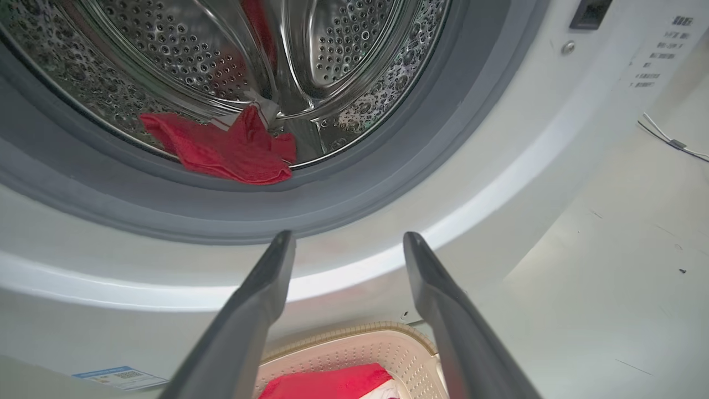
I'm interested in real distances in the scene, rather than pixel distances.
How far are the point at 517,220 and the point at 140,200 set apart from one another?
30.9 cm

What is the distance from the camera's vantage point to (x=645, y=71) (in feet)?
0.51

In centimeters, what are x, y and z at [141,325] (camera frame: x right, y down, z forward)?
(-18.7, 11.2, 23.2)

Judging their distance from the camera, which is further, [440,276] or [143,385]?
[143,385]

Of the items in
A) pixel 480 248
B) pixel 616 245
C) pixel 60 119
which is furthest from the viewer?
pixel 616 245

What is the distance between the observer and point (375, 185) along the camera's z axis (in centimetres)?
19.9

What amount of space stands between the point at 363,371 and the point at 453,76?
1.108 ft

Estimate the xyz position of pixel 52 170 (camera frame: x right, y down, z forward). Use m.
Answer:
(-0.163, -0.015, 0.138)

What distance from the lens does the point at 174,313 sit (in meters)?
0.23

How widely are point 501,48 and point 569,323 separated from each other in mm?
527

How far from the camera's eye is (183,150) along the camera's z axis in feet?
0.69

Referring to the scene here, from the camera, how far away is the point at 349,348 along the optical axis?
33.1cm

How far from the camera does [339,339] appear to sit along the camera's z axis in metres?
0.31

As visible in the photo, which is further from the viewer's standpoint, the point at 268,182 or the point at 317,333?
the point at 317,333

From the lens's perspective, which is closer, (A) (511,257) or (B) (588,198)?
(A) (511,257)

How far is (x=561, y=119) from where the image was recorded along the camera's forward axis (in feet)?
0.61

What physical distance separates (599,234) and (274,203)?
29.16 inches

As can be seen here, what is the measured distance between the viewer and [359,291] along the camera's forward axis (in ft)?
0.92

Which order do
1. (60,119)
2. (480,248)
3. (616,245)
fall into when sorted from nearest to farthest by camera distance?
(60,119)
(480,248)
(616,245)

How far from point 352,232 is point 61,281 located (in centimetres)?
21.7

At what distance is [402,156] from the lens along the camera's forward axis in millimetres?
195

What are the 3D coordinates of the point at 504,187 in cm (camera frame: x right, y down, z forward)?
(12.5, -0.9, 22.1)

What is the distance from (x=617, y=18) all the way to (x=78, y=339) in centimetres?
46.5
